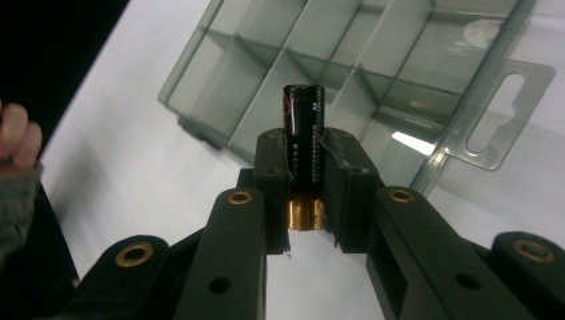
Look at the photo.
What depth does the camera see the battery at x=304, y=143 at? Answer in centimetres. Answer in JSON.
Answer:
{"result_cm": 8.8}
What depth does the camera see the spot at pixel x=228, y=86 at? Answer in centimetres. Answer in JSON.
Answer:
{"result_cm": 20.4}
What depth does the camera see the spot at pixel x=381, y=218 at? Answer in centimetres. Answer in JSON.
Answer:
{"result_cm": 6.7}
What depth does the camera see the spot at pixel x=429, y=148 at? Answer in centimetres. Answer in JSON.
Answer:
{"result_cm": 14.4}
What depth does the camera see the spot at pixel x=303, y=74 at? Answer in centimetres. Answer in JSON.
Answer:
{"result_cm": 18.0}
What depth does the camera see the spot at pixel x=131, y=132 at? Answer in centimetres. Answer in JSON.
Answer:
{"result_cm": 31.3}
